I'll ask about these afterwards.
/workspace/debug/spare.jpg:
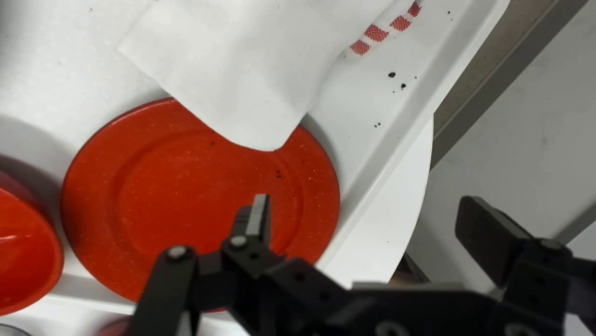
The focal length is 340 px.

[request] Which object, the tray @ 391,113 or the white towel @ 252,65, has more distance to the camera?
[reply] The tray.
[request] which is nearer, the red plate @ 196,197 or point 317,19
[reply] Point 317,19.
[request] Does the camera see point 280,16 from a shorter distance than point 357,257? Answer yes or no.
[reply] Yes.
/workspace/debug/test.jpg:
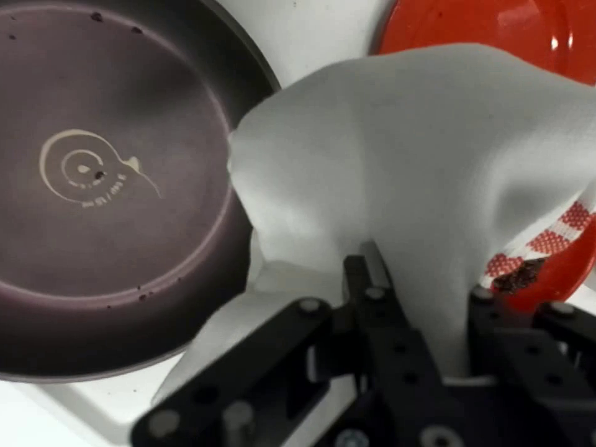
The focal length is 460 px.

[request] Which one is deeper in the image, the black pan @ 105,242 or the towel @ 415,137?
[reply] The black pan.
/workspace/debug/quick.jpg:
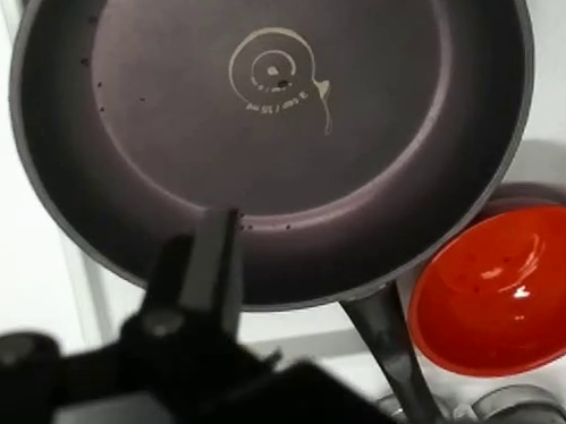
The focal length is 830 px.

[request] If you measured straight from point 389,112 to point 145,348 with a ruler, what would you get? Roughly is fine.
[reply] 0.47 m.
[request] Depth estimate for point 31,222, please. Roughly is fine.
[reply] 0.60 m.
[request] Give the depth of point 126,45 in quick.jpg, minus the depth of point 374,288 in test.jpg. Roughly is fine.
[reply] 0.40 m.
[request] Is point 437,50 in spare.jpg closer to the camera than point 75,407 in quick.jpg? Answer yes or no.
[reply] No.
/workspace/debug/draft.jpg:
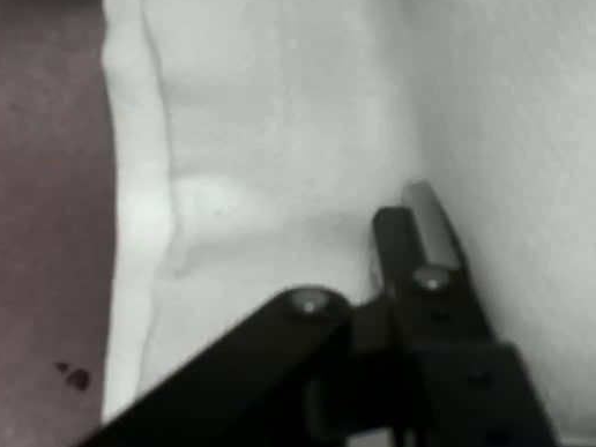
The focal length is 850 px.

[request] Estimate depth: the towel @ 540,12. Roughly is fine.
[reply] 0.13 m.
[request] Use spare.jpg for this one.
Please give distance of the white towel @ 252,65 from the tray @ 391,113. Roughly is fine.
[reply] 0.16 m.
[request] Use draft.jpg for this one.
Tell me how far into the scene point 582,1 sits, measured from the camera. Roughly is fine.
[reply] 0.13 m.
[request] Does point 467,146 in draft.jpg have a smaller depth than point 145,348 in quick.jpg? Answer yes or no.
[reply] No.
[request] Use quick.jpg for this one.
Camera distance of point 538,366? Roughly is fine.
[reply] 0.65 m.
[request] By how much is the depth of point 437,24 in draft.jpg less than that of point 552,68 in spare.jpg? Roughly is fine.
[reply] 1.04 m.
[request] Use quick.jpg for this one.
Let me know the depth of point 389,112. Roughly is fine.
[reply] 0.57 m.
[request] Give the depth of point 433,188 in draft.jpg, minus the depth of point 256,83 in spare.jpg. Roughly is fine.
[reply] -0.11 m.
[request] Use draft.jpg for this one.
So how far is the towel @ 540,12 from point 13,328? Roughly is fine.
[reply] 0.12 m.
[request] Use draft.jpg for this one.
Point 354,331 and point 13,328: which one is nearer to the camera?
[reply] Point 354,331.
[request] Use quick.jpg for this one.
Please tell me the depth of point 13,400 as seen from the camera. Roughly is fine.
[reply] 0.10 m.
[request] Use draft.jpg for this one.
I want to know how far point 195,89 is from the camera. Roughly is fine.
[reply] 0.17 m.
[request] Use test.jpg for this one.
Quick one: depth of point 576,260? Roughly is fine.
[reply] 0.50 m.
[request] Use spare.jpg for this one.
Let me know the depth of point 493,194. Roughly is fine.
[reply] 1.20 m.
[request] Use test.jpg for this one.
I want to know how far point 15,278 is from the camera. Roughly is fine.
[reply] 0.38 m.
